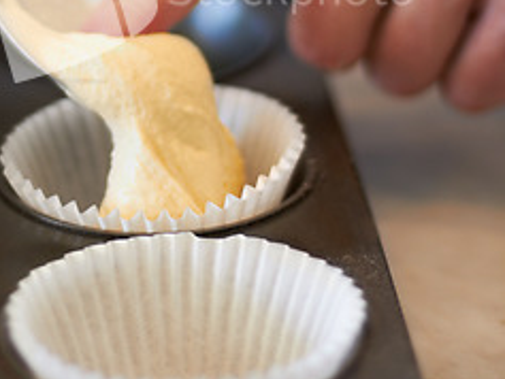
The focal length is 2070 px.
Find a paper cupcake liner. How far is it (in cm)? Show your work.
Position in the image: (184, 324)
Opposite edges: (9, 328), (363, 320)
Apparent size = sqrt((363 - 9)^2 + (328 - 320)^2) = 354 px
Actual size: about 6.9 cm
Distance = focal length * actual size / apparent size = 2070 * 6.9 / 354 = 40.3 cm
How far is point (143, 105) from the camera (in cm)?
44.0
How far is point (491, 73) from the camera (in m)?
0.481
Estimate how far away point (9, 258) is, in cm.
41.3
